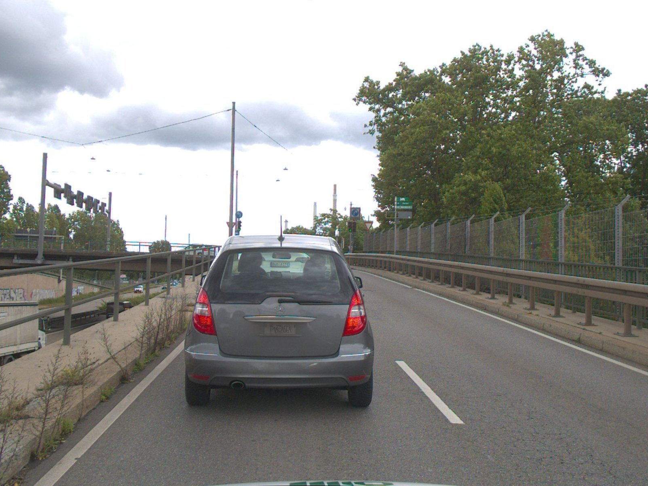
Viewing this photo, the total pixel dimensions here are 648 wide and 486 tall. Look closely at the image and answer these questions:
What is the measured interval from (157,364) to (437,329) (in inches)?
219

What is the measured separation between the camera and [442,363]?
8564mm

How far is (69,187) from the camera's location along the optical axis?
59.3 metres

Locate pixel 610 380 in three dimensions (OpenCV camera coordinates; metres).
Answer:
(3.32, 1.52, 7.67)

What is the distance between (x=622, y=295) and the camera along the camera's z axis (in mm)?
10525

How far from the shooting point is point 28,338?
30.6m

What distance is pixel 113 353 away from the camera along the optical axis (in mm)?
7877

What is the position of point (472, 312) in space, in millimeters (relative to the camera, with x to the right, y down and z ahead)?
(3338, 1484, 14767)

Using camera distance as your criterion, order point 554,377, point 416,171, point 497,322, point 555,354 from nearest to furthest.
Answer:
point 554,377
point 555,354
point 497,322
point 416,171

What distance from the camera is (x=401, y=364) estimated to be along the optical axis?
836cm

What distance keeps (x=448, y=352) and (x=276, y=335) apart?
4.34 meters

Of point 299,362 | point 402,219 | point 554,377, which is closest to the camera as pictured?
point 299,362

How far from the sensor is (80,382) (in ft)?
17.2

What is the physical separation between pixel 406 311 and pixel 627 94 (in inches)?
2086

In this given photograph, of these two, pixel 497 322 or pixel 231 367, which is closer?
pixel 231 367

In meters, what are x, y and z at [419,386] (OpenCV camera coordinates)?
(1.04, 1.48, 7.11)

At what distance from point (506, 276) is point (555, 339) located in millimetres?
5089

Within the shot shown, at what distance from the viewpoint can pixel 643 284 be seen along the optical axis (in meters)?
11.3

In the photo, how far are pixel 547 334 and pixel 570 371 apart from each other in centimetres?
350

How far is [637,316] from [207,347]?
28.6 feet

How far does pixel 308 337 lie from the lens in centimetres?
577

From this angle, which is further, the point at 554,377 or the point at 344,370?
the point at 554,377

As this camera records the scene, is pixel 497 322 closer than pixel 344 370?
No
